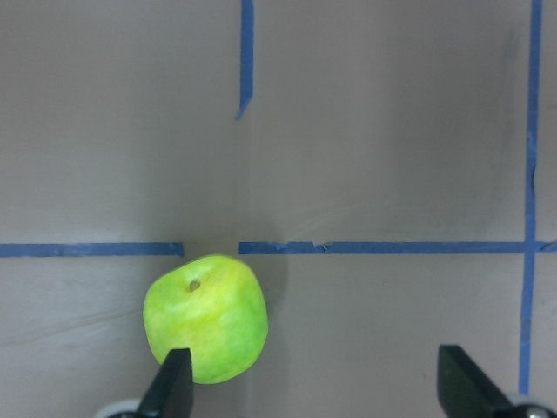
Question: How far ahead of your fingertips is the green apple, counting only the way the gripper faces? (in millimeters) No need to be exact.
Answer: 87 mm

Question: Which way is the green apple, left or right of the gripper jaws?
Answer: Left

